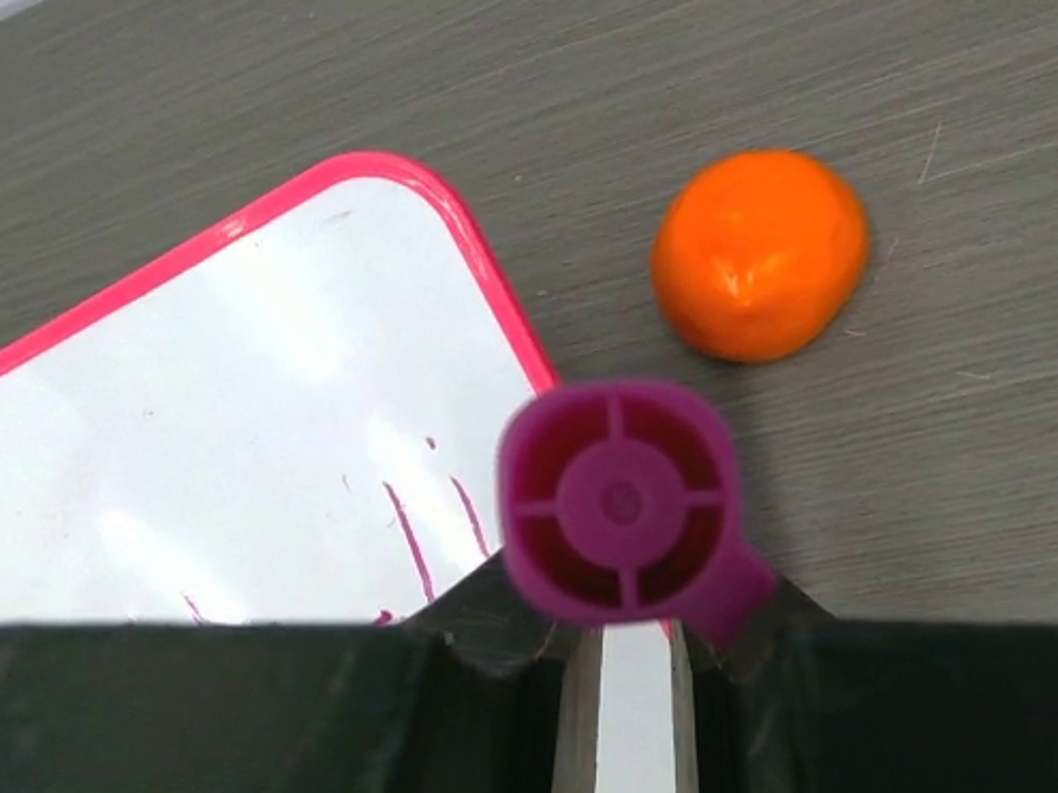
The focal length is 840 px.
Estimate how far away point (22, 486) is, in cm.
21.9
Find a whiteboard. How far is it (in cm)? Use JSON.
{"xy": [249, 434], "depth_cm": 21.5}
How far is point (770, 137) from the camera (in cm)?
36.6
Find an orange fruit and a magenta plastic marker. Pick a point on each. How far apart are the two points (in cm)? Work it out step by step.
Orange fruit: at (761, 246), depth ≈ 29.2 cm
Magenta plastic marker: at (618, 475), depth ≈ 6.6 cm
Offset across the image ≈ 7.0 cm
Depth offset = 29.2 - 6.6 = 22.6 cm
Distance = √(offset across the image² + depth offset²) = √(7.0² + 22.6²) = 23.7 cm
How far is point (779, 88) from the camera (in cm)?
37.1
